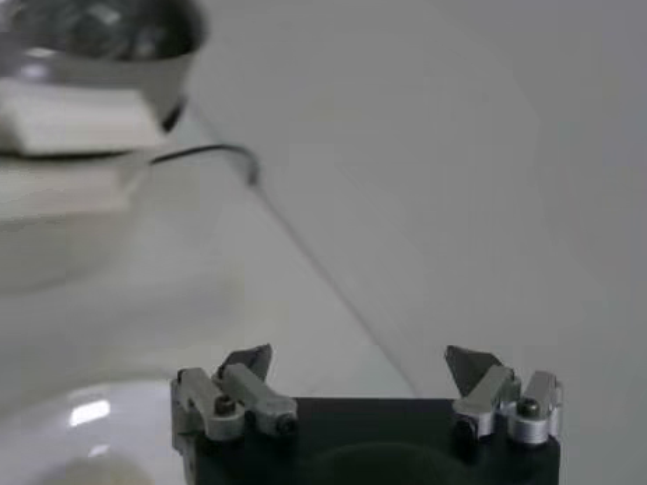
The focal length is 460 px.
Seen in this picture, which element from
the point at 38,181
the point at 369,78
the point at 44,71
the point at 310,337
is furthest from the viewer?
the point at 369,78

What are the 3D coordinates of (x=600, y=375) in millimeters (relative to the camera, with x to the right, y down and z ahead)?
(249, 119, 400)

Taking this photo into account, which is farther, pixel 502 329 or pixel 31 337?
pixel 502 329

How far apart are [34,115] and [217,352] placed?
9.56 inches

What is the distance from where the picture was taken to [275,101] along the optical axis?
1.900 feet

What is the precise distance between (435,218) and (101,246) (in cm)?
33.7

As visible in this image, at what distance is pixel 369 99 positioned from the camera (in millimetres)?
523

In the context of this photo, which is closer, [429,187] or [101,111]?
[101,111]

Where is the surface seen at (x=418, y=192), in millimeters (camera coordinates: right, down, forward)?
(108, -57, 517)

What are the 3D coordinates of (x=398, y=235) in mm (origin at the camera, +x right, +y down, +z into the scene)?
(90, -8, 541)

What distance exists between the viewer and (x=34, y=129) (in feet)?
0.723

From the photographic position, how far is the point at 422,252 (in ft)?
1.719

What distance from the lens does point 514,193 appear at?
437 mm

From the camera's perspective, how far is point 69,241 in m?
0.399

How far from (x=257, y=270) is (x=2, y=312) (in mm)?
219

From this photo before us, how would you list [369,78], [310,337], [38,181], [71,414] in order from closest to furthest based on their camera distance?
[38,181] → [71,414] → [310,337] → [369,78]

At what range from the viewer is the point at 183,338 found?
15.59 inches

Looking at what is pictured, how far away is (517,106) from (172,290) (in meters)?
0.362

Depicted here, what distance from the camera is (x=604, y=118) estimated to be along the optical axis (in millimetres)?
369

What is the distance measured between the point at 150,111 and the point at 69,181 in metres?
0.062

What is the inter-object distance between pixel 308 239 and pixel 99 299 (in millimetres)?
241

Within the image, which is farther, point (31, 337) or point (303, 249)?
point (303, 249)

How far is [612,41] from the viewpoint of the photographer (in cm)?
35.7
